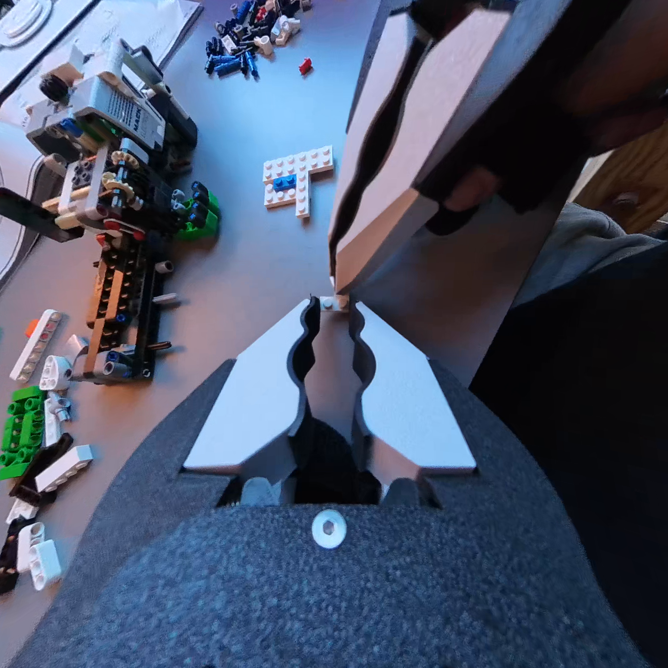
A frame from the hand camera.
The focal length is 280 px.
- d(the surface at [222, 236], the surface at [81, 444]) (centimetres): 16
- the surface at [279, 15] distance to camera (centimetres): 23
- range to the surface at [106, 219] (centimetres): 17
